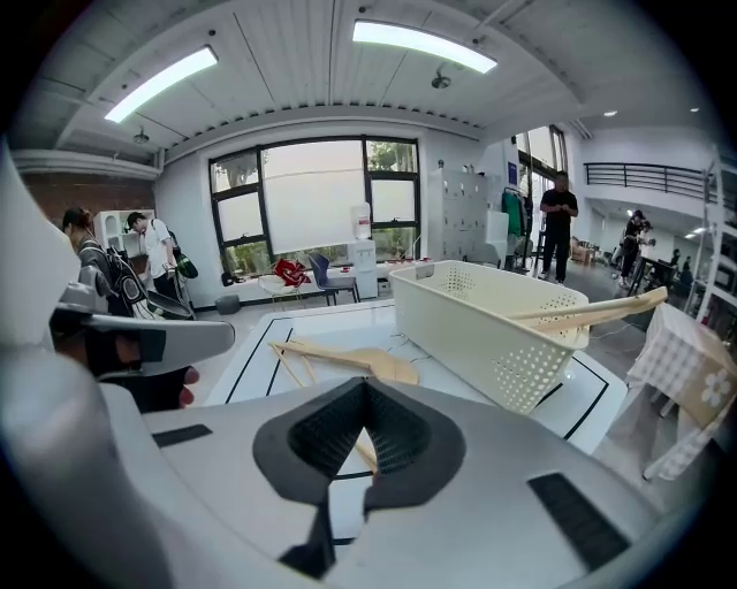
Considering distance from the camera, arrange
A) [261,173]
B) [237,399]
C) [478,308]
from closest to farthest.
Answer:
1. [478,308]
2. [237,399]
3. [261,173]

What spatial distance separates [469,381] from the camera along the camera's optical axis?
0.25 m

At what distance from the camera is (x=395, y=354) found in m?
0.34

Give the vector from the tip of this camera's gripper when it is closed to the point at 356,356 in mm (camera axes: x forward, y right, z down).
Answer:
(216, -14, 72)

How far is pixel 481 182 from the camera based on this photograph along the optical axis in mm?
2168

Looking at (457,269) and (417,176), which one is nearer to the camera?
(457,269)

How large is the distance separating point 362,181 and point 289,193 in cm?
120.1

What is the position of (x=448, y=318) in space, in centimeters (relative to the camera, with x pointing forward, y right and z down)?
(25.9, 12.8, 4.3)

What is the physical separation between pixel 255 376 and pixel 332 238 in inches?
109.71

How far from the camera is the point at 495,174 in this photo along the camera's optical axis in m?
2.55

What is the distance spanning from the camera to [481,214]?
2351 mm

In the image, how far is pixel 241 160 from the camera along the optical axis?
2.08 m

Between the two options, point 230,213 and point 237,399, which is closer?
point 237,399

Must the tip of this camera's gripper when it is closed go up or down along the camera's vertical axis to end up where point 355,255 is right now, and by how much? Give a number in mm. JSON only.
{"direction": "up", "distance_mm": 535}

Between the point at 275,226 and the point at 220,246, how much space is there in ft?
3.55

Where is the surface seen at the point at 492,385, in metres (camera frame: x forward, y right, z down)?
(0.207, 0.185, 0.141)

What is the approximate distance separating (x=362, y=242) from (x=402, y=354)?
2128mm

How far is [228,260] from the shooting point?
8.543ft

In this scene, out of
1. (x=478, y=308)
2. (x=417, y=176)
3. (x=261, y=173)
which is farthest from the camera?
(x=417, y=176)

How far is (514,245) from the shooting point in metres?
3.00

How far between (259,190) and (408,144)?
8.578ft

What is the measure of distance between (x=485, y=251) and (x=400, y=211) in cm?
155.6

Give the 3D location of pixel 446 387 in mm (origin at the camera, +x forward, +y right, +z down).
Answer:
(255, 131, 161)

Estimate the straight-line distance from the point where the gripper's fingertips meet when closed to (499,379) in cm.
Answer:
22.3

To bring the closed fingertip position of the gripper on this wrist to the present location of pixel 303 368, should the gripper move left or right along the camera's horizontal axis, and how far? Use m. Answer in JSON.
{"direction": "left", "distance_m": 0.119}

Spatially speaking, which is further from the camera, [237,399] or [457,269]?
[457,269]

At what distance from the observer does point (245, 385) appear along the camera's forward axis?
26.7 cm
